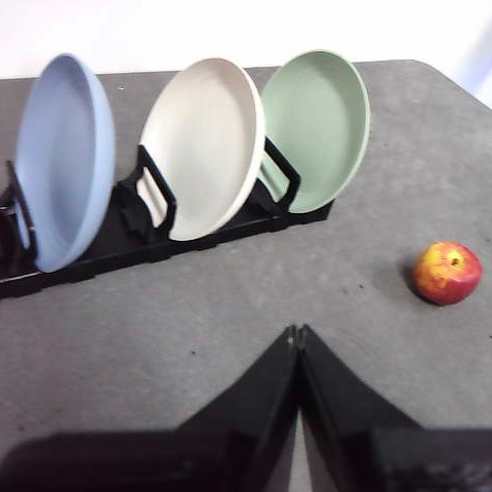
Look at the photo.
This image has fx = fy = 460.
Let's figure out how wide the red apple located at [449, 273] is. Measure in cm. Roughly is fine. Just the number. 7
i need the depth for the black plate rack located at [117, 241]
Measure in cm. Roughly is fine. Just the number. 51
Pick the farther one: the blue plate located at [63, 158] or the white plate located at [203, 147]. white plate
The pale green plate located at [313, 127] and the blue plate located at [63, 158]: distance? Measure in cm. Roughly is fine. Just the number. 29
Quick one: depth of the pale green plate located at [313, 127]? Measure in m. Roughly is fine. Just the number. 0.60
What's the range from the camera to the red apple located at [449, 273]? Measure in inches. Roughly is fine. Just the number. 21
